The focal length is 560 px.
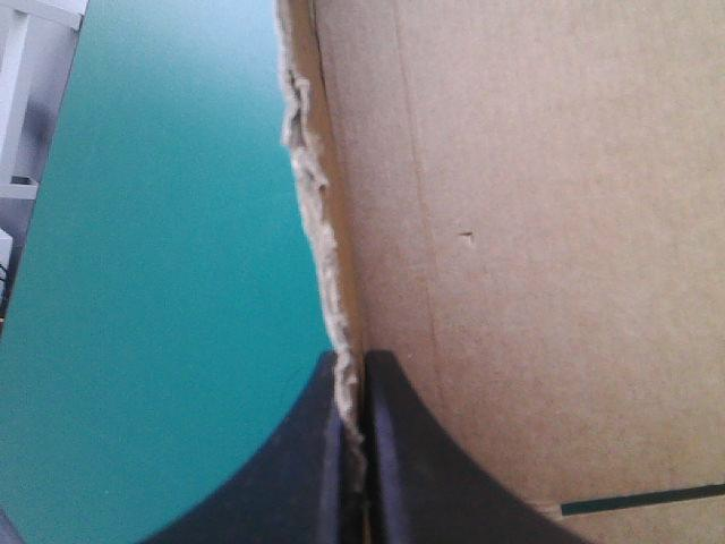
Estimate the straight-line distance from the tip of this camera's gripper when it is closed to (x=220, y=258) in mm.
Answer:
246

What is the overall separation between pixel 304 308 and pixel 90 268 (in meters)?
0.20

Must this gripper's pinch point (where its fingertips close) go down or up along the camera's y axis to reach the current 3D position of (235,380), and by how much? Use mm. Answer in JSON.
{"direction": "down", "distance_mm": 52}

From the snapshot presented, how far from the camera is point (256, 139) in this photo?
331 millimetres

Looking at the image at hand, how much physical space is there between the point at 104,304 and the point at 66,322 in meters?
0.05

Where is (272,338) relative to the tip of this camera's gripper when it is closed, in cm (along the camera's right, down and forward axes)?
(-5.2, 2.3, 20.7)

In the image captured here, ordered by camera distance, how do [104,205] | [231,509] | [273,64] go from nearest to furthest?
1. [231,509]
2. [273,64]
3. [104,205]

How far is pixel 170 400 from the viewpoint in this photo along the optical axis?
376 mm

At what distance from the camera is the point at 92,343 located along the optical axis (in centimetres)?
42.1

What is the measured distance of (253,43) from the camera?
1.088 ft

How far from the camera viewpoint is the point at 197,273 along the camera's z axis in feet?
1.18

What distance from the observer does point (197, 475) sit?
363mm

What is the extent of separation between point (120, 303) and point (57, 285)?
7.9 cm

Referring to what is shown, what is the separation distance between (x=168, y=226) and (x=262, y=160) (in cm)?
9.1

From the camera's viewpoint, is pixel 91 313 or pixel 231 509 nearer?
pixel 231 509

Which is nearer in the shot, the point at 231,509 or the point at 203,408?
the point at 231,509

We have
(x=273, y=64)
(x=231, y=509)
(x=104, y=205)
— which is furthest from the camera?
(x=104, y=205)

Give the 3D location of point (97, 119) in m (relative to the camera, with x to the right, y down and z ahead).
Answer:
(-0.190, -0.091, 0.412)

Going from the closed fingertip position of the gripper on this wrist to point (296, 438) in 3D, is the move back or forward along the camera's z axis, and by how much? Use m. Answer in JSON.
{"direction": "back", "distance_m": 0.037}

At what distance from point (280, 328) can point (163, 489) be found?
0.16m

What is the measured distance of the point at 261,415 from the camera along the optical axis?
1.093 ft

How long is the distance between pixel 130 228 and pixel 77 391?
14.1cm

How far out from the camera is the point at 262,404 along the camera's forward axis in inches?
13.09

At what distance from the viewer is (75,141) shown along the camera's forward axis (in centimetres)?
42.7

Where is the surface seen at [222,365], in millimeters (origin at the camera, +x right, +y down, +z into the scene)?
(-84, 75, 349)

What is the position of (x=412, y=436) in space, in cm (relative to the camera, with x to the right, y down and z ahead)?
(0.8, 2.8, 8.3)

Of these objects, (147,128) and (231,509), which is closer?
(231,509)
